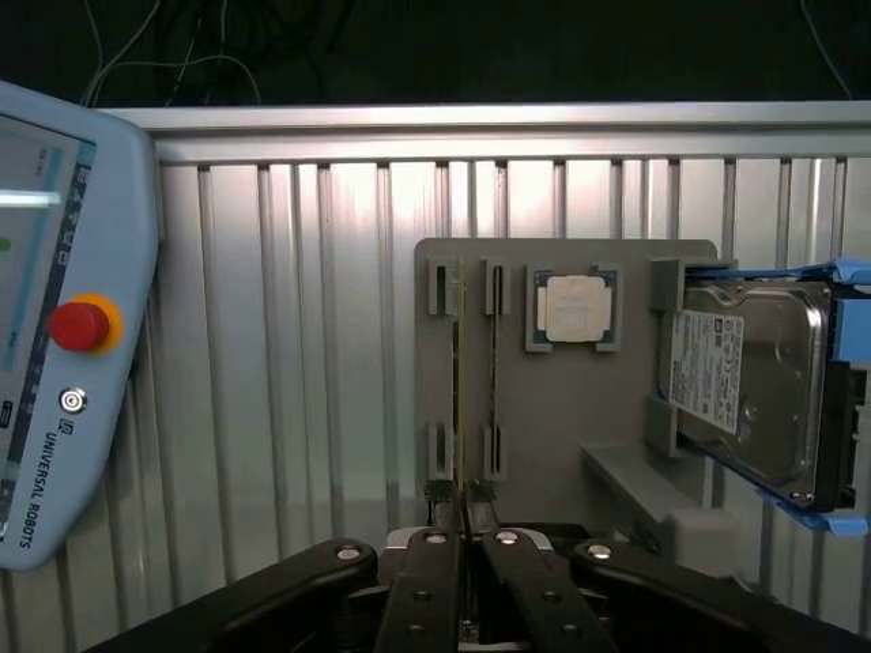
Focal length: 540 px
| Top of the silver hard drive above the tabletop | 15.2 centimetres |
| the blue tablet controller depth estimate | 32.1 centimetres |
